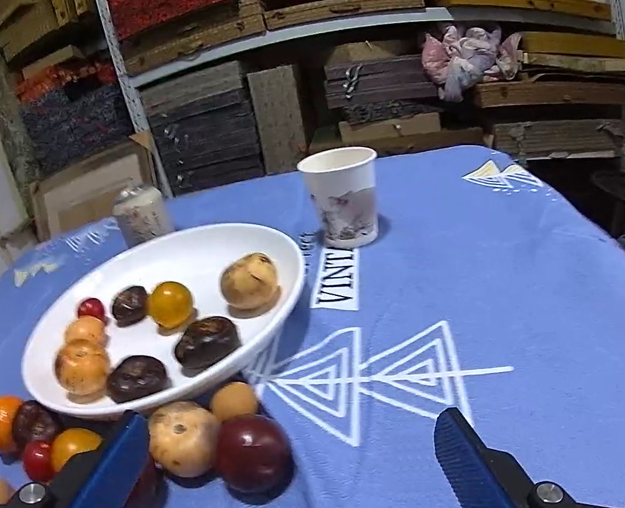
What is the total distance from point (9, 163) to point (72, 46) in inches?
22.95

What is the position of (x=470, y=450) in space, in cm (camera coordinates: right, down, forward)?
(4.0, 4.7, 8.0)

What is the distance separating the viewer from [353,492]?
6.15 inches

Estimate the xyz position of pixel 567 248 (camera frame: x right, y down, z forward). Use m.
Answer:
(0.230, -0.013, 0.293)

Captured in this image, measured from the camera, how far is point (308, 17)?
1.11m

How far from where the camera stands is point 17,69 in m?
1.27

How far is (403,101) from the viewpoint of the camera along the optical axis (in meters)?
1.23

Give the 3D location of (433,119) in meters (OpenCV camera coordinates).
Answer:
(0.419, -0.476, 1.239)

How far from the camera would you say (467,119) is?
1251 mm

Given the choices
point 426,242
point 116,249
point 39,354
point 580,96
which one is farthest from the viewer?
point 580,96

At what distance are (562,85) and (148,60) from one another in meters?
1.42

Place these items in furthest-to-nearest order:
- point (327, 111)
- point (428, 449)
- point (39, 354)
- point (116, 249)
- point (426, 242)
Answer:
point (327, 111) > point (116, 249) > point (426, 242) > point (39, 354) > point (428, 449)

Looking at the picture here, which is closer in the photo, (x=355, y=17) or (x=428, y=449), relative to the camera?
(x=428, y=449)

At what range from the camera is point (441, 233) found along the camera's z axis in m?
0.36

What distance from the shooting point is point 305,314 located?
29.2cm

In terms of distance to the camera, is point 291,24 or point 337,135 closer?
point 291,24

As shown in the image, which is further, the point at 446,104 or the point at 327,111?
the point at 327,111

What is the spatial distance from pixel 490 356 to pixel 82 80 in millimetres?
1871

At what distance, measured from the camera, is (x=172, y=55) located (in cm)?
117.2

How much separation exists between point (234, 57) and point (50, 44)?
35.87 inches

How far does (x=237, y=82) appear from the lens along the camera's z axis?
1.26 meters

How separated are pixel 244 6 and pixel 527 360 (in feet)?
4.30

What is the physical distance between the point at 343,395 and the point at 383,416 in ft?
0.10
